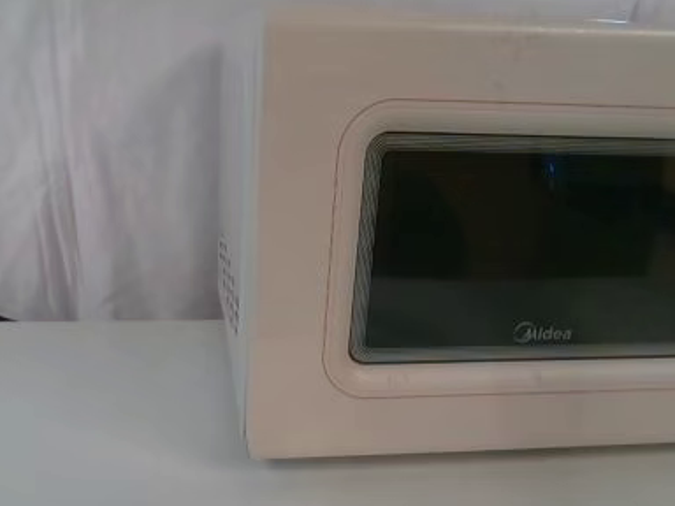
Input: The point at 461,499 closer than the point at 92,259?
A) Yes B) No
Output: A
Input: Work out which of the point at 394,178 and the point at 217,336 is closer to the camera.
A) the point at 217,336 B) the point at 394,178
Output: B
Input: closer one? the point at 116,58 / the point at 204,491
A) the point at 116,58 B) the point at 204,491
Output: B
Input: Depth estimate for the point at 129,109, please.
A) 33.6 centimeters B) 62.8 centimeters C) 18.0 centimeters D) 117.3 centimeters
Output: B
